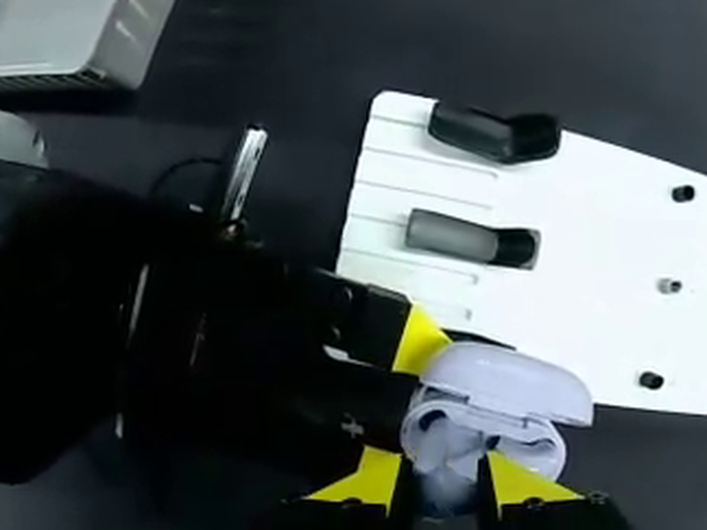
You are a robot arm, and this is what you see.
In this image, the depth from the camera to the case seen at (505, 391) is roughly 0.109 m.
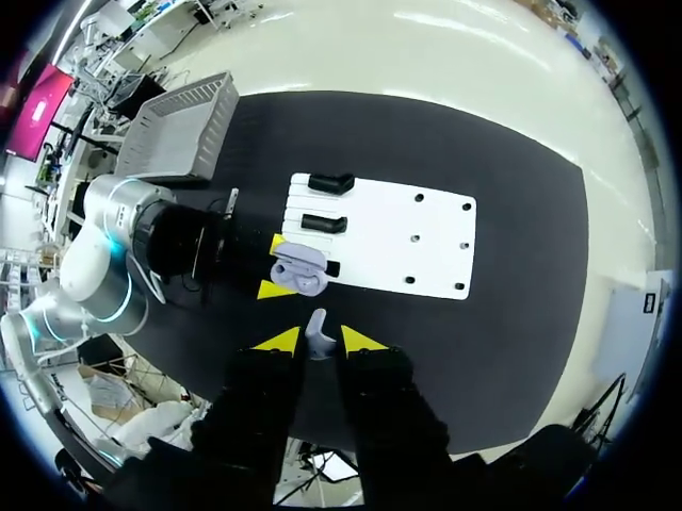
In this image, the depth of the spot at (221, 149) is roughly 0.378 m.
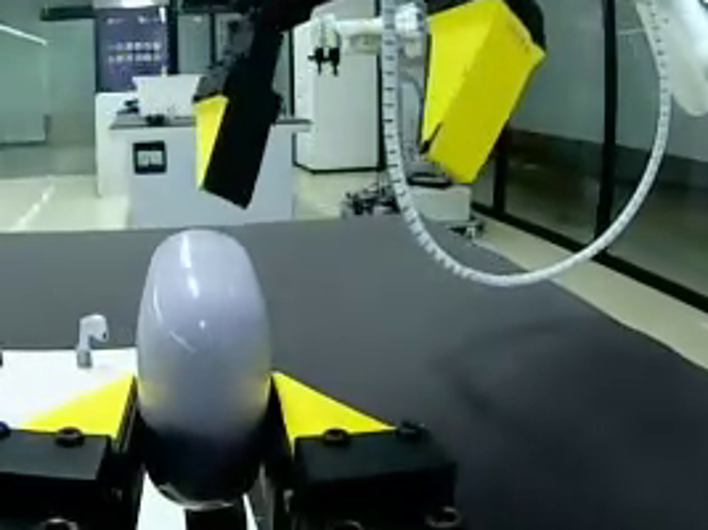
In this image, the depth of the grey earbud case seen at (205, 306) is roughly 0.096 m.
